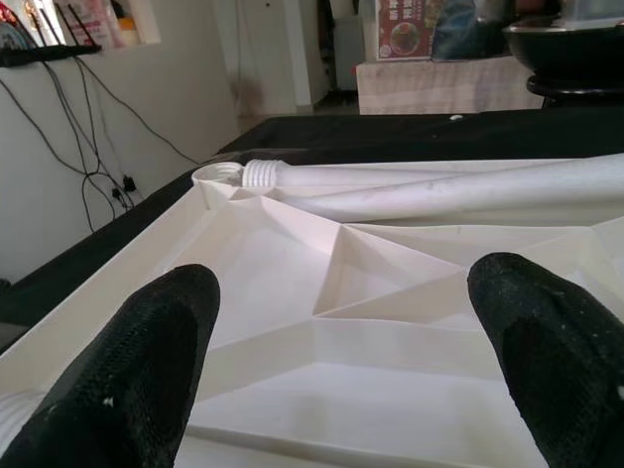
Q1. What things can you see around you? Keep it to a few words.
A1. White ribbed plastic piece, white tubes, black table, cables, dark pan, red box

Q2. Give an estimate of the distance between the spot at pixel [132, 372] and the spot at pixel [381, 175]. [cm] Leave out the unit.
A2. 32.3

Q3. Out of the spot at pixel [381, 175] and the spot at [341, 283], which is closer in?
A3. spot at [341, 283]

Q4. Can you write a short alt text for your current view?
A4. Two black gripper fingers hover over a white plastic piece with raised dividers on a black surface.

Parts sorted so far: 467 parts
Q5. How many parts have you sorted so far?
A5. I have sorted 467 parts so far.

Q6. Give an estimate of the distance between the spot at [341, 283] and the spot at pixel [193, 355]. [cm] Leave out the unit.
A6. 18.8

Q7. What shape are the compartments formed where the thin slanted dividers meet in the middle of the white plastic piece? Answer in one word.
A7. Triangular

